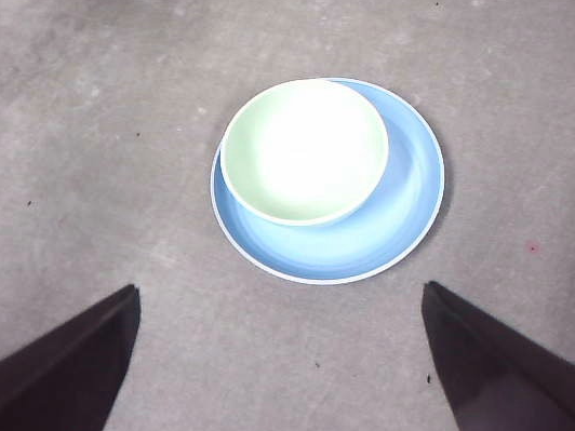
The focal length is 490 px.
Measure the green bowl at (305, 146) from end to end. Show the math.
True span ≈ 13.8 cm
Edges: (221, 152), (387, 152)
Apparent span = 387 − 221 = 166 px
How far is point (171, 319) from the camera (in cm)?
40.4
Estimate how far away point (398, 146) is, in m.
0.449
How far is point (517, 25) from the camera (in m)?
0.494
